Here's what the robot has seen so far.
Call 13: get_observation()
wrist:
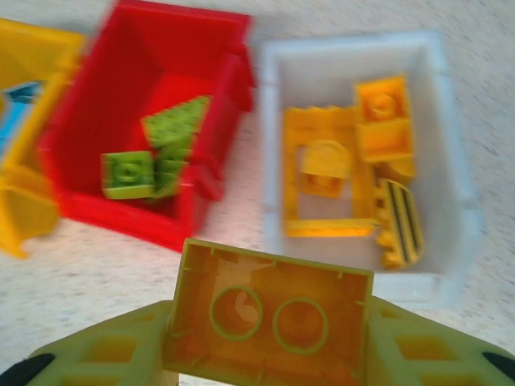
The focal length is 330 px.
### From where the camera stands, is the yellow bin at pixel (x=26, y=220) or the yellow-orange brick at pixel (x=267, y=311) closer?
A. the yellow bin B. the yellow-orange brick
B

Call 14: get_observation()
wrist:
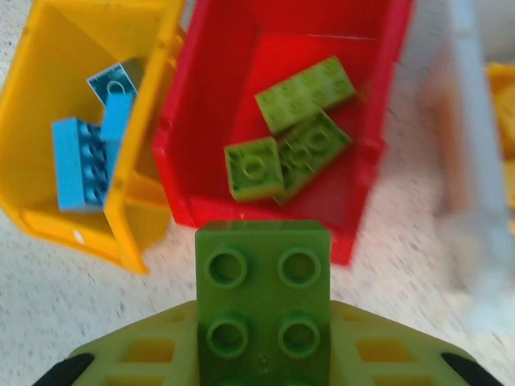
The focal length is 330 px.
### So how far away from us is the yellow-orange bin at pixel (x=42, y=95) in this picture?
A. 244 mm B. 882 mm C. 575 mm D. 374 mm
A

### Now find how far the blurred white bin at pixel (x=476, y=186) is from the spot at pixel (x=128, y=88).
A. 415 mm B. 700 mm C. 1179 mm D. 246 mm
D

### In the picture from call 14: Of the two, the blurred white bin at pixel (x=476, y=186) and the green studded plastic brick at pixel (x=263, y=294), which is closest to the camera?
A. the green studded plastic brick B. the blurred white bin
A

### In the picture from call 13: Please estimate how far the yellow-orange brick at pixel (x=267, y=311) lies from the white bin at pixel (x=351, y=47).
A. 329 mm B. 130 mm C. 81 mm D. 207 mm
D

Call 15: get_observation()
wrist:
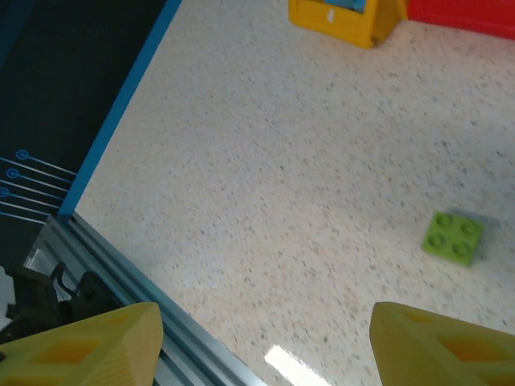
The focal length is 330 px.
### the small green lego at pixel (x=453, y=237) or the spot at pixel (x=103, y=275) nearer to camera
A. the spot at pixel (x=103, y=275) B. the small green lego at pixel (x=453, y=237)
B

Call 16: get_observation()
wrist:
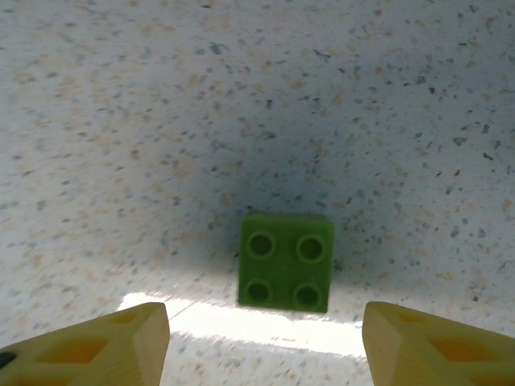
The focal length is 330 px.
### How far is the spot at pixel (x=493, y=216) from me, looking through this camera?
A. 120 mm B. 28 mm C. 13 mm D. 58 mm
A

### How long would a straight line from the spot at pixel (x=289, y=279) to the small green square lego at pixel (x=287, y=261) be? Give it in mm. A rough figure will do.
6 mm

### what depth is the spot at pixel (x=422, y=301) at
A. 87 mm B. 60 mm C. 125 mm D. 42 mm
C

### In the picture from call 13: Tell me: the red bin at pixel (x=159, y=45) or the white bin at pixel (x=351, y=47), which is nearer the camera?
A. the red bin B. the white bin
B

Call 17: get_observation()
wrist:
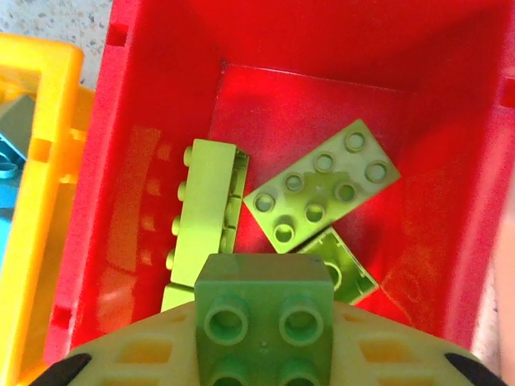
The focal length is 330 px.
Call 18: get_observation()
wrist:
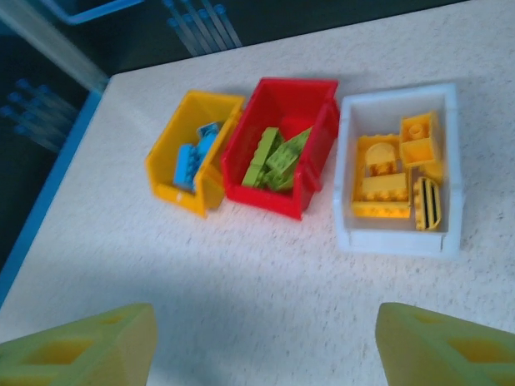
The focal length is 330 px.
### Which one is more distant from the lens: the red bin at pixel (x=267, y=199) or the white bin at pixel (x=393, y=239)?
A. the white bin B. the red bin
B

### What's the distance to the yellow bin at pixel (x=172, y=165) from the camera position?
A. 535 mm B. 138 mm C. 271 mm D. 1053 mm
A

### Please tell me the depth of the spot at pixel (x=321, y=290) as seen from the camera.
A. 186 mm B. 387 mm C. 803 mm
B

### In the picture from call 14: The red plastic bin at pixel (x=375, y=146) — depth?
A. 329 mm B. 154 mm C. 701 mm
B

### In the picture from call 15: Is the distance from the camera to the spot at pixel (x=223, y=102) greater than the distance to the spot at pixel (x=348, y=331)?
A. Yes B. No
A

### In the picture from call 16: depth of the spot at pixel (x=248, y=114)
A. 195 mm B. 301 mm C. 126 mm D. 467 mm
C

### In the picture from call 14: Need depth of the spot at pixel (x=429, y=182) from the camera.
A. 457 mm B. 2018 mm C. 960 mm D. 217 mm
D

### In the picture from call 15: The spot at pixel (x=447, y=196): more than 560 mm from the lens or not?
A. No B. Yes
A

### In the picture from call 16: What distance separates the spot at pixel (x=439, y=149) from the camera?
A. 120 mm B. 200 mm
A

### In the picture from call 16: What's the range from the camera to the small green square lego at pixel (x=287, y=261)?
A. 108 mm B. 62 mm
A

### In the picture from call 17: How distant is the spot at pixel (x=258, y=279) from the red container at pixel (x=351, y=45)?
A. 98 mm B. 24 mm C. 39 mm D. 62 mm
A

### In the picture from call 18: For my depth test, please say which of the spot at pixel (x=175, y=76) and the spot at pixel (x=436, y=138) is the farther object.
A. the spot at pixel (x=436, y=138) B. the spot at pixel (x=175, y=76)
B

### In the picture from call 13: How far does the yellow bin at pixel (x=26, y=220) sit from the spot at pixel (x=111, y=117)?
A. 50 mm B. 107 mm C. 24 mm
B

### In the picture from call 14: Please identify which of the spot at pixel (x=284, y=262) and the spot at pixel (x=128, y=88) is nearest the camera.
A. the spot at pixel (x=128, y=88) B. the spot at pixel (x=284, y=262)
B

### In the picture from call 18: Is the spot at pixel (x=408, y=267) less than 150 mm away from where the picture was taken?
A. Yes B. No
B

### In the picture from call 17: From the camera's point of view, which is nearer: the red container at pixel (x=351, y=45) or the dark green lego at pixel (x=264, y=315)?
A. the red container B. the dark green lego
B

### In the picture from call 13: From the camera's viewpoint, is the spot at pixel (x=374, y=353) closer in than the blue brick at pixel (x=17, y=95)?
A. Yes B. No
A

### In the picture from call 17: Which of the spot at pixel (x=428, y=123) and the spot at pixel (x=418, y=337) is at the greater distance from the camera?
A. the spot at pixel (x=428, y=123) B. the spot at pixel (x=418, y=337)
A

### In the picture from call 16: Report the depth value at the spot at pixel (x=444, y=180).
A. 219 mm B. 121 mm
B

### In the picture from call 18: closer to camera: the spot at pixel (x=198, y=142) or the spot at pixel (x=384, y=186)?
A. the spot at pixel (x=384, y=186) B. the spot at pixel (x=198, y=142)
A

